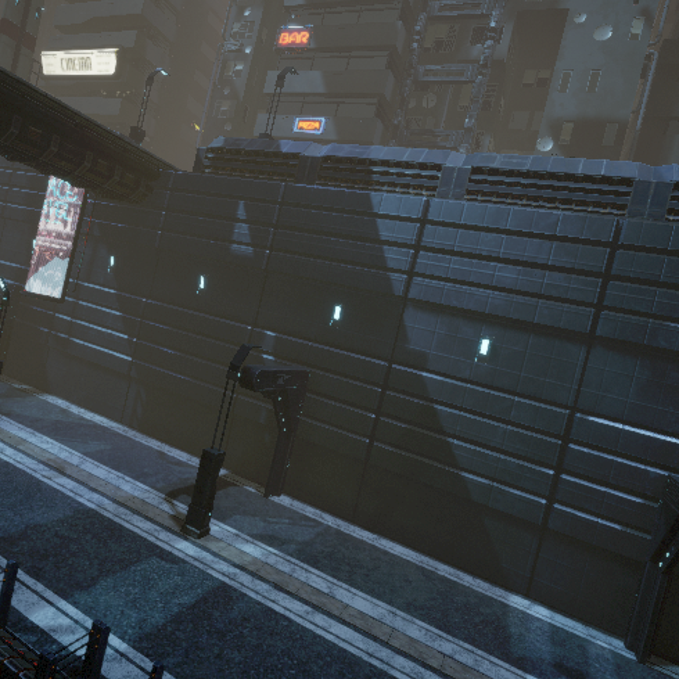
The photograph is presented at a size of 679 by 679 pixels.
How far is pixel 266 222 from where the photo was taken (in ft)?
59.5

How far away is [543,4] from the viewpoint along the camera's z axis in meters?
26.3

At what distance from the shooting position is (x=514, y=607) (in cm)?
1293

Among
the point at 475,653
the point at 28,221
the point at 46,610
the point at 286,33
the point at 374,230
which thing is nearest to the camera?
the point at 46,610

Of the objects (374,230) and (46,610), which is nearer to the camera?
(46,610)

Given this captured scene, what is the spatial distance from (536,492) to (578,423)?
2.47m

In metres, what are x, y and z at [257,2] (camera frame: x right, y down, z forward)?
(-6.16, -25.40, 33.30)

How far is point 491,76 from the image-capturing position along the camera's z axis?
28797mm

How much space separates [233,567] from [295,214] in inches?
491

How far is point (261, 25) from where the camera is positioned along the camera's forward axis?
33.1m

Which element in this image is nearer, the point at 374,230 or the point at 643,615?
the point at 643,615

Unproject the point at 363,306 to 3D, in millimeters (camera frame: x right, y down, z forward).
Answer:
(918, -1218, 16414)

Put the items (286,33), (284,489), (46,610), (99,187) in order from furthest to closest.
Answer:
(286,33) > (99,187) > (284,489) > (46,610)

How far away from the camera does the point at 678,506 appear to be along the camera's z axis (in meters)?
11.0

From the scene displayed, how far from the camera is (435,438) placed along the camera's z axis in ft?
48.7

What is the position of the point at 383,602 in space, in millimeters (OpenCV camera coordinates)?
(1167, 6932, 11746)

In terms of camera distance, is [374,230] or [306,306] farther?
[306,306]

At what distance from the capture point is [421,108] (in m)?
29.0

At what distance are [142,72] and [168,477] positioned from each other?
3986 cm

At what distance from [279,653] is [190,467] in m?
9.75

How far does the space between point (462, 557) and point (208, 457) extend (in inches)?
346

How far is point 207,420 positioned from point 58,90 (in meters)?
43.0

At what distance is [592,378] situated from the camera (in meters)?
13.3
